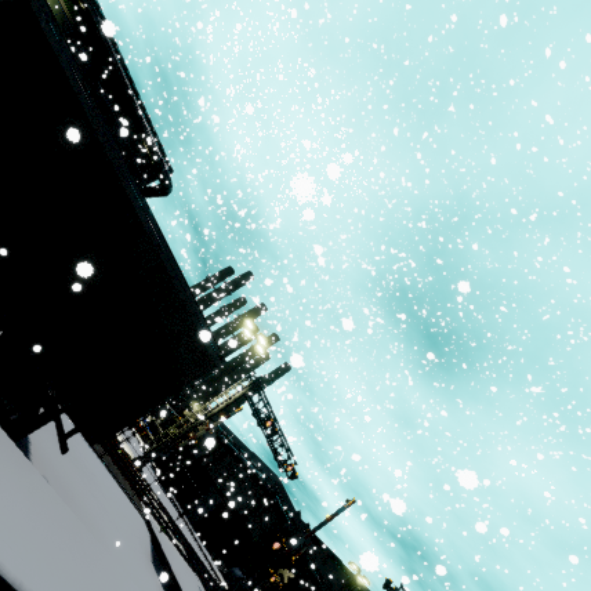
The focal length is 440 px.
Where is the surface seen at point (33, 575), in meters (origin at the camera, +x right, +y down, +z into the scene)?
(-2.45, 2.61, 3.59)

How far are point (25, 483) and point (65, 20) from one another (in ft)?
124

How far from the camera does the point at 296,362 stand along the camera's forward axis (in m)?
5.49

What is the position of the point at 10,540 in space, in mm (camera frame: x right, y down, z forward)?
(-2725, 2338, 3687)

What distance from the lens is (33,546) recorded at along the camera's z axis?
4093 millimetres

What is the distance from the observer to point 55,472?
8.70 metres

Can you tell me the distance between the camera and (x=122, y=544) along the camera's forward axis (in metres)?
10.4

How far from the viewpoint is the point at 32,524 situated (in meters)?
4.45

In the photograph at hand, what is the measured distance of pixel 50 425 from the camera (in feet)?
35.3

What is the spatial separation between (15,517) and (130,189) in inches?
193

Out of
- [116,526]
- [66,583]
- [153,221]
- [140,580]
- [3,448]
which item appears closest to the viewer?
[66,583]

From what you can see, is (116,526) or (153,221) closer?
(153,221)

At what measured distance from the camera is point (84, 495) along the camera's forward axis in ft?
32.6

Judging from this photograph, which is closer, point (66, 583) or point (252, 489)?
point (66, 583)

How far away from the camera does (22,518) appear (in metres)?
4.27

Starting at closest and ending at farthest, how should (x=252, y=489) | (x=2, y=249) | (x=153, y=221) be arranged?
(x=2, y=249) < (x=153, y=221) < (x=252, y=489)

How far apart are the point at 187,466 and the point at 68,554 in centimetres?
4283

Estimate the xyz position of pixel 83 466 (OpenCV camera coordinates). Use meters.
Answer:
(-5.97, 4.80, 11.31)

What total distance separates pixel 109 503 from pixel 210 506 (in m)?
41.2

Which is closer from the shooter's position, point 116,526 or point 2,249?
point 2,249

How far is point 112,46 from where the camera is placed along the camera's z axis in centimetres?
3370

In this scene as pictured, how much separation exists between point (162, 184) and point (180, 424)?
2073 centimetres

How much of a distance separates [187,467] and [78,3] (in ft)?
132
